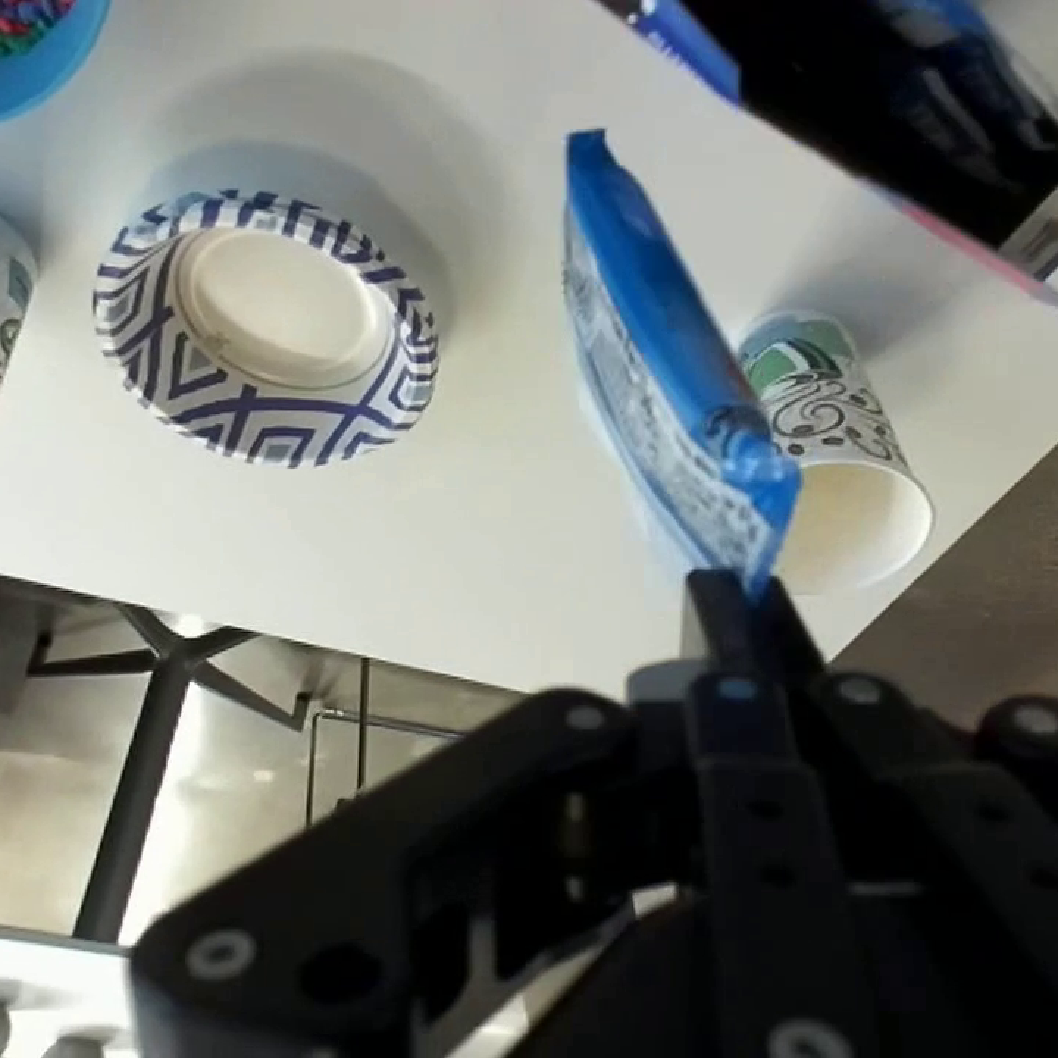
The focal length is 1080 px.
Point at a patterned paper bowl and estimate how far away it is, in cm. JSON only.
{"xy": [350, 397], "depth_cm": 53.3}
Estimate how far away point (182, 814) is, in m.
2.597
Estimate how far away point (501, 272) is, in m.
0.494
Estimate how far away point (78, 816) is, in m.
2.710
